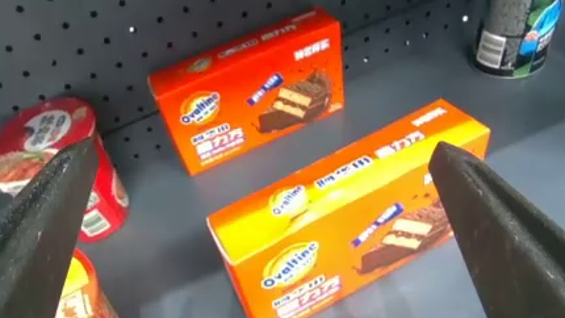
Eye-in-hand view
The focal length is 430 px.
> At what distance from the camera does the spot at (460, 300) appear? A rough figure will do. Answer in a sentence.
Seen from the camera, the spot at (460, 300) lies at a depth of 304 mm.
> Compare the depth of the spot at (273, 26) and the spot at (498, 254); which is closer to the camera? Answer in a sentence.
Comparing how far the spot at (273, 26) and the spot at (498, 254) are from the camera, the nearer is the spot at (498, 254).
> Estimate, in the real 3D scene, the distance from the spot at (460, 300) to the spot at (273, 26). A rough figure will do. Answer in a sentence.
The 3D distance between the spot at (460, 300) and the spot at (273, 26) comes to 267 mm.
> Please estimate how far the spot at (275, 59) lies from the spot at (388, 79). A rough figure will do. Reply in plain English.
Straight-line distance, the spot at (275, 59) to the spot at (388, 79): 152 mm.
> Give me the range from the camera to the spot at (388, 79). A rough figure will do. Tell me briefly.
The depth of the spot at (388, 79) is 482 mm.
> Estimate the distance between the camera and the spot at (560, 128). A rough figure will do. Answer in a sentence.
The distance from the camera to the spot at (560, 128) is 407 mm.
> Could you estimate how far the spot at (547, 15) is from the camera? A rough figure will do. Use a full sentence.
The distance from the camera to the spot at (547, 15) comes out to 409 mm.
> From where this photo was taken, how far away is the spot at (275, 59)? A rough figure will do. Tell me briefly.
The depth of the spot at (275, 59) is 385 mm.
